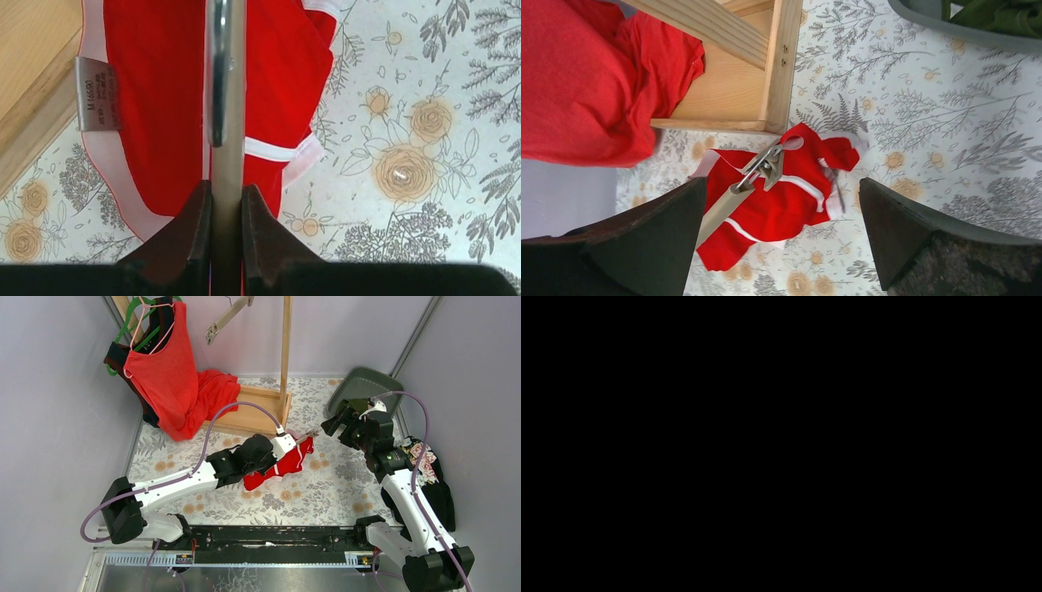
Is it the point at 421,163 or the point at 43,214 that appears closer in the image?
the point at 421,163

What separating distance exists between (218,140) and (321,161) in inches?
7.39

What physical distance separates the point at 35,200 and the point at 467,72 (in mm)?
364

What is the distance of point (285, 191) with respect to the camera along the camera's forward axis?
0.985ft

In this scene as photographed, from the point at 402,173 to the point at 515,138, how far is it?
7.7 cm

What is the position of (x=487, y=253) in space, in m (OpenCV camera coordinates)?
(0.155, 0.072, 0.277)

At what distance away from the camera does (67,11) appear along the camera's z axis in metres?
0.326

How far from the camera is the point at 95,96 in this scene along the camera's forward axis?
6.65 inches

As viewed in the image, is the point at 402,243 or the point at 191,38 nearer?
the point at 191,38

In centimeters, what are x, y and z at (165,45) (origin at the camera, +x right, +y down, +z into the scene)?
(-4.7, -5.0, 18.9)

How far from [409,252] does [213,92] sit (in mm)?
225

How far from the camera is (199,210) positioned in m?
0.110

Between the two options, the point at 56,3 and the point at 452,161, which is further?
the point at 56,3

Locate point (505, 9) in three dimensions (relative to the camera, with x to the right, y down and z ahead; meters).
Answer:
(0.170, -0.096, 0.277)

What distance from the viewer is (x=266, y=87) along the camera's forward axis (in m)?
0.236

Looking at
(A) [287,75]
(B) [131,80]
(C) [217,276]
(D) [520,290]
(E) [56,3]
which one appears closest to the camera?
(C) [217,276]

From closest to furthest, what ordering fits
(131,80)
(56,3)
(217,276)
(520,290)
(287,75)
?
(217,276), (131,80), (287,75), (520,290), (56,3)

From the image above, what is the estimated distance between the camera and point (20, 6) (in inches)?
13.19

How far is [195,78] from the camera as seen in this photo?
19.7 cm

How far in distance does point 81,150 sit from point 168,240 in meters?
0.276

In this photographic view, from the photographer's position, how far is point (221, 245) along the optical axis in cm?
11.4

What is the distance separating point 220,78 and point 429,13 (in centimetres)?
22.7

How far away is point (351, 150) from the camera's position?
0.293 metres
